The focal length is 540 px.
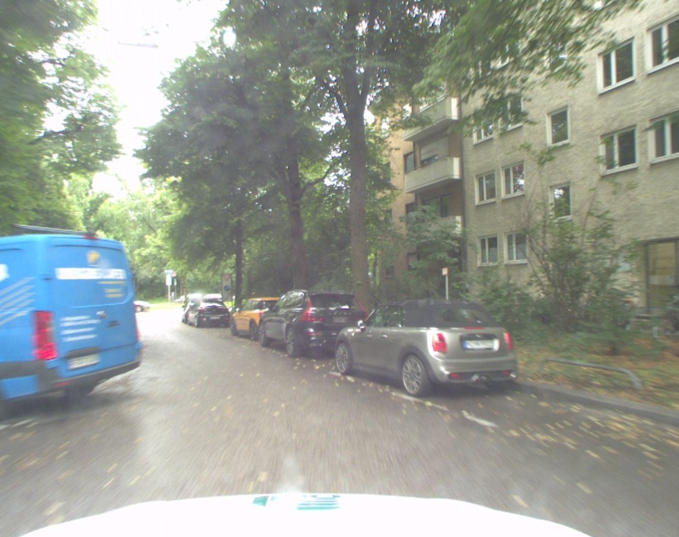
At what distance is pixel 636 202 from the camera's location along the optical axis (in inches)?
724

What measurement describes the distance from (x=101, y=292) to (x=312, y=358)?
642cm

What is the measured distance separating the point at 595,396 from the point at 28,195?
23.8m

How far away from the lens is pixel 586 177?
66.3ft

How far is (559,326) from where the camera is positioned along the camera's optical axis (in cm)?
1516

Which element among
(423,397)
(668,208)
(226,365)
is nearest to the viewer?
(423,397)

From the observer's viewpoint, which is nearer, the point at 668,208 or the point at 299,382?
the point at 299,382

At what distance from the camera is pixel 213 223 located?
105 feet

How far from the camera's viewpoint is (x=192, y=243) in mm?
31230

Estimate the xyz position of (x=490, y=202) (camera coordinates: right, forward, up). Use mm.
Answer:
(6557, 24920, 2871)

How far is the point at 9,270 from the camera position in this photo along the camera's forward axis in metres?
6.23

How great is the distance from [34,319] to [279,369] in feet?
18.2

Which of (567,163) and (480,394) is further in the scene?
(567,163)

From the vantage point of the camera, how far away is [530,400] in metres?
7.90

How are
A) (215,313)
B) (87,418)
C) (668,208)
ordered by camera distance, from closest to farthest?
(87,418), (668,208), (215,313)

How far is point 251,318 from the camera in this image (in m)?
18.2

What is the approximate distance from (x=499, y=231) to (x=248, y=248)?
1482cm

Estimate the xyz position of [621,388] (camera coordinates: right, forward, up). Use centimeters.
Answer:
(382, 782, -163)

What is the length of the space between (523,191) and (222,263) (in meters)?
18.7

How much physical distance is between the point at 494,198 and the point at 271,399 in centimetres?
1904

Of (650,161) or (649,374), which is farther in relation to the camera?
(650,161)

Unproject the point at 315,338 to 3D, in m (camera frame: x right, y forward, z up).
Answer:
(-0.62, 12.64, -1.60)

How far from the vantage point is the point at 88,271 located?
6.77 m
